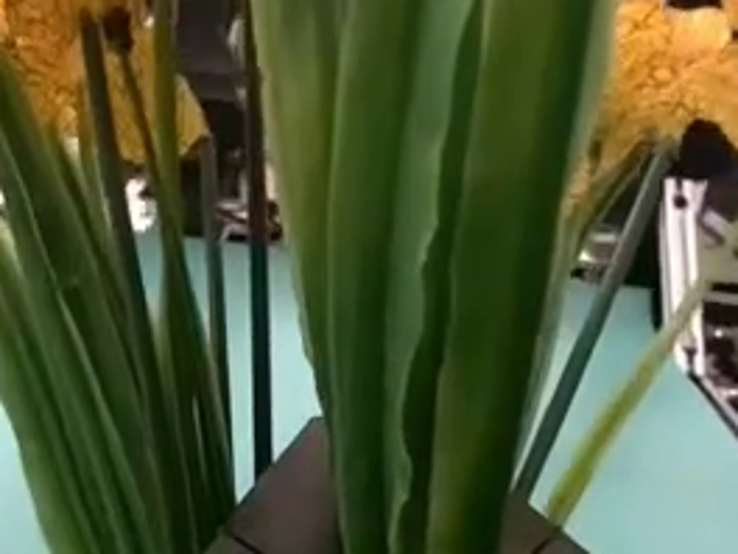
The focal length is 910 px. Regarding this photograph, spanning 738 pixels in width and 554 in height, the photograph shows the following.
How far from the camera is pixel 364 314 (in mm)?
75

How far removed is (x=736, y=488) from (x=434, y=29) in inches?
16.85

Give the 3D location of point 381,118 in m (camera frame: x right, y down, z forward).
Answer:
(0.001, -0.013, 0.073)

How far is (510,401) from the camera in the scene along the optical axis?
70 mm

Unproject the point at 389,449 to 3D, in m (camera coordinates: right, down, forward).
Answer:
(0.002, 0.014, 0.075)

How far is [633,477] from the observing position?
1.456ft

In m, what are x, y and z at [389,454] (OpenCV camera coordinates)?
(0.002, 0.015, 0.075)

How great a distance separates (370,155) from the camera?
0.07 meters

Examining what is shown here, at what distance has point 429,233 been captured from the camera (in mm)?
73

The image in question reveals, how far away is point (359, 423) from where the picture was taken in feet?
0.25

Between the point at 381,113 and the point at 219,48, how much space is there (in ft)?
1.61

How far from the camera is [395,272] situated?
75 mm

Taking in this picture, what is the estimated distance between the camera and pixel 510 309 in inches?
2.72

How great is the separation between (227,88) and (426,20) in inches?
19.49

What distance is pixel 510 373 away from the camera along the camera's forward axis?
0.229 feet
